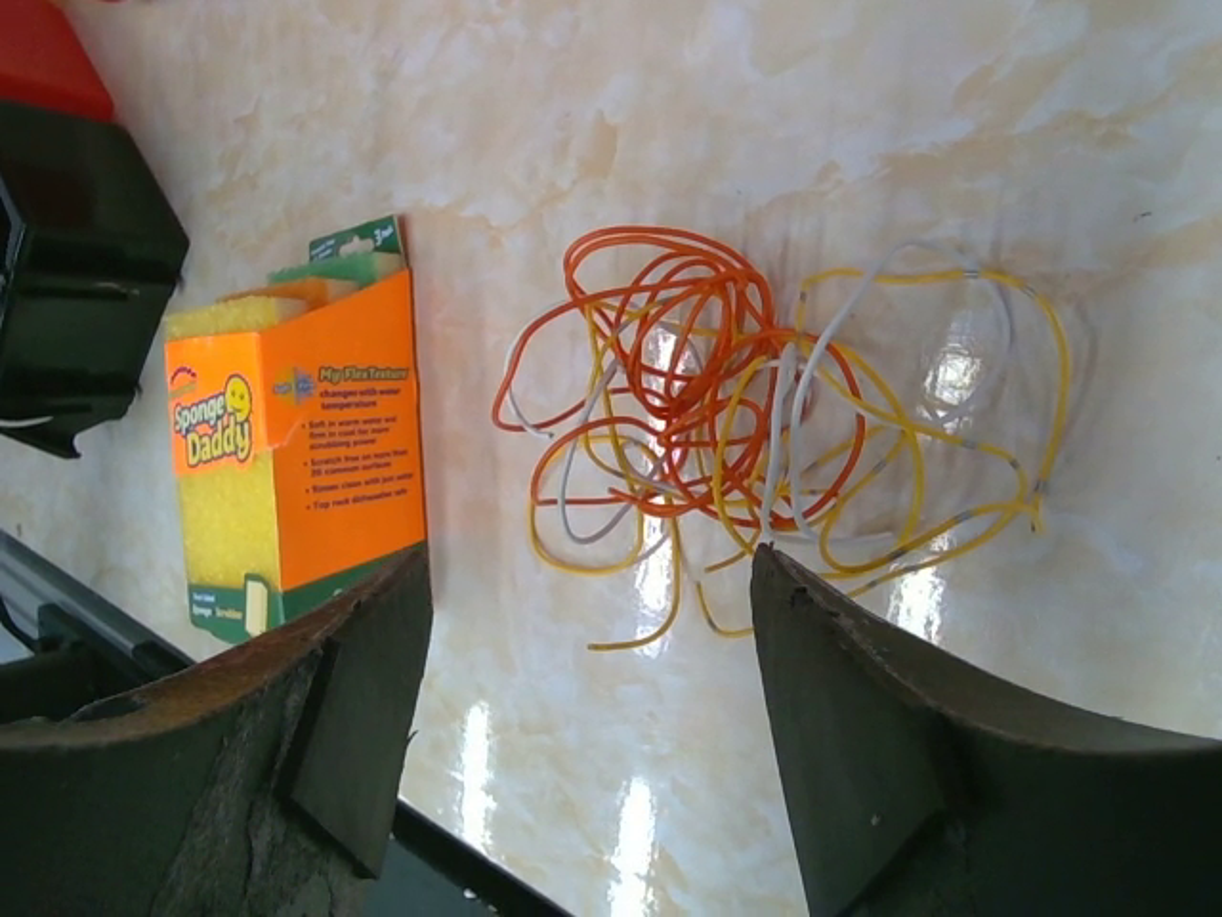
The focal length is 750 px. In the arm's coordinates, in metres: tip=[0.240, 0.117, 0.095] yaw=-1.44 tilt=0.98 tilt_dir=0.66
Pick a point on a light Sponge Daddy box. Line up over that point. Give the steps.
Light Sponge Daddy box: at (294, 392)
Where the gripper would land: (761, 520)
Error right in the picture ≈ -0.151 m
Error up in the picture ≈ 0.036 m
Picture right, in the arm's axes = (cos(yaw), sin(yaw)) = (cos(-1.44), sin(-1.44)) = (0.130, -0.991)
Picture up, in the arm's axes = (-sin(yaw), cos(yaw)) = (0.991, 0.130)
Move = error right × picture right + error up × picture up = -0.151 × (0.130, -0.991) + 0.036 × (0.991, 0.130) = (0.016, 0.154) m
New position = tip + move = (0.240, 0.117) + (0.016, 0.154) = (0.256, 0.271) m
Distance to move = √(0.016² + 0.154²) = 0.155 m
Lined up to begin with (within 0.02 m)? 0.155 ≥ 0.02, so no
